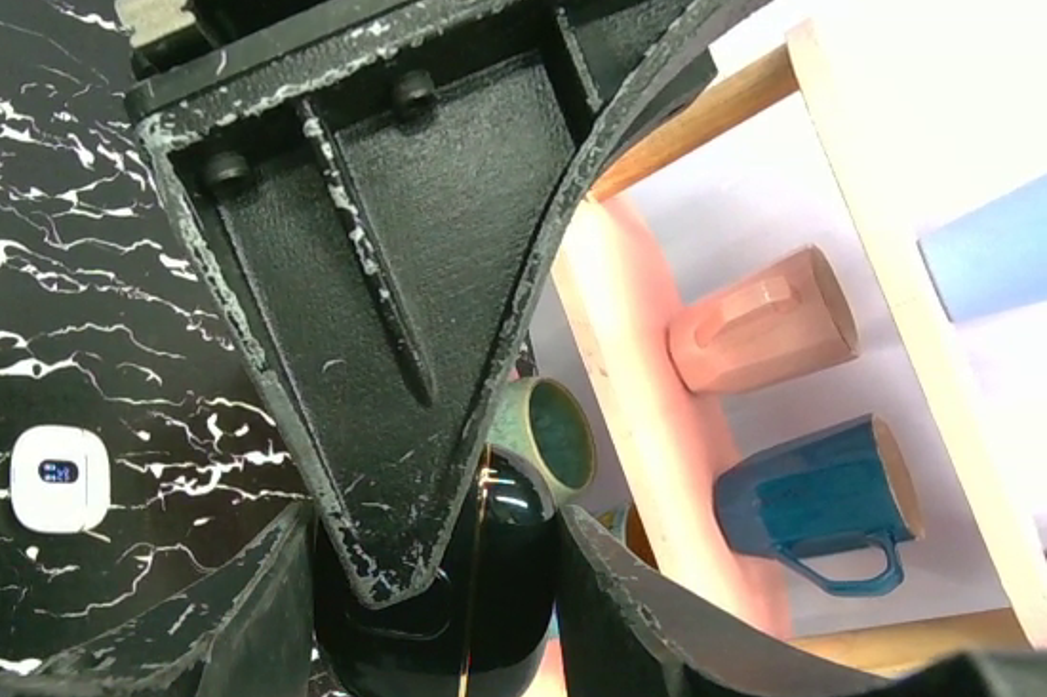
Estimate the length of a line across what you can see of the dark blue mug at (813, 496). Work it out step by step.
Physical size ≈ 10.0 cm
Edge pixels: (794, 441), (847, 594)
Size in the image = √((847 - 794)² + (594 - 441)²) = 162 px
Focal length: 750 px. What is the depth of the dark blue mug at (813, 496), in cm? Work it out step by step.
Distance from the camera = focal length × physical size / size in the image = 750 × 10.0 / 162 = 46.3 cm
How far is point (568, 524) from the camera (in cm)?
12.8
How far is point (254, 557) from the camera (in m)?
0.11
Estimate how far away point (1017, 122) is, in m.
0.53
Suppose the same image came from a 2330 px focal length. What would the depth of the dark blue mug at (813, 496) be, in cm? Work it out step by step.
Distance from the camera = focal length × physical size / size in the image = 2330 × 10.0 / 162 = 143.8 cm
